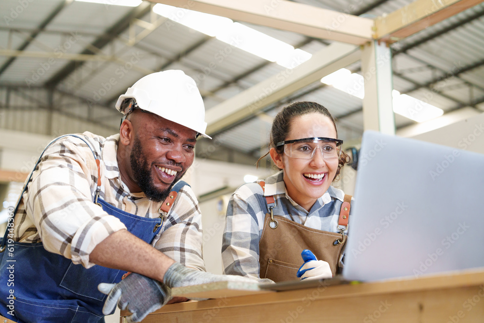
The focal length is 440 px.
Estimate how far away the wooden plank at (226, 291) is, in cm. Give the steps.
Opposite edges: (171, 294), (258, 285)
Actual size ≈ 20.6 cm
Size in the image = √((258 - 171)² + (294 - 285)²) = 87 px
Distance = focal length · actual size / size in the image = 440 · 20.6 / 87 = 104.2 cm
